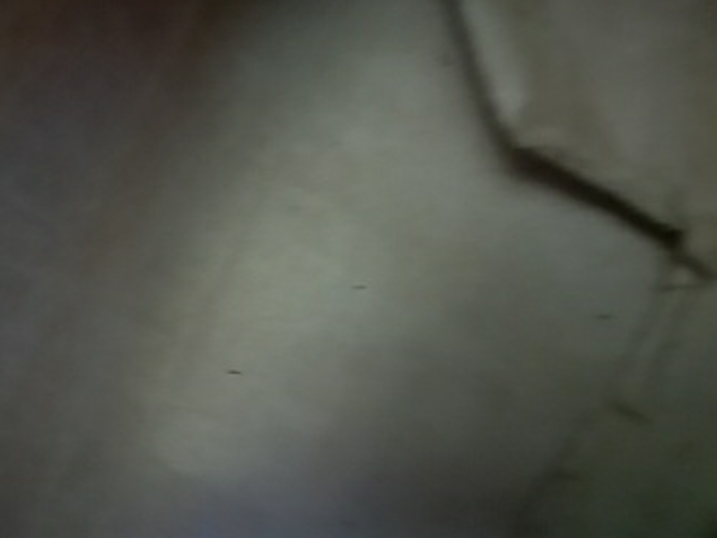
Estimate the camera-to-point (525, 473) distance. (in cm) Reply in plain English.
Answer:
Somewhere near 11.4 centimeters.
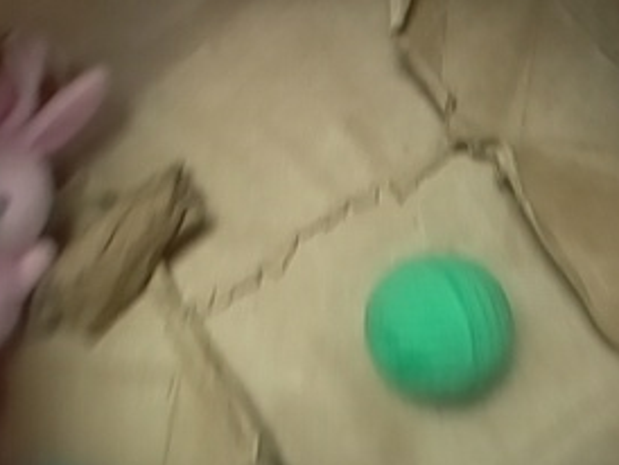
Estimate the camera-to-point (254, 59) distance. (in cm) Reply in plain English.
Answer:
Somewhere near 25.5 centimeters.
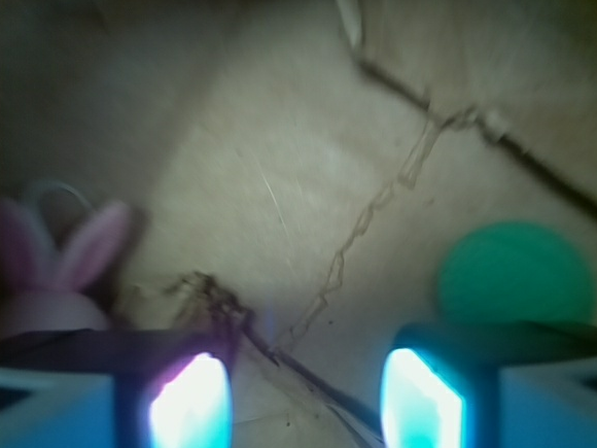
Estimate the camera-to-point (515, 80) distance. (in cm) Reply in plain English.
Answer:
Somewhere near 11.9 centimeters.
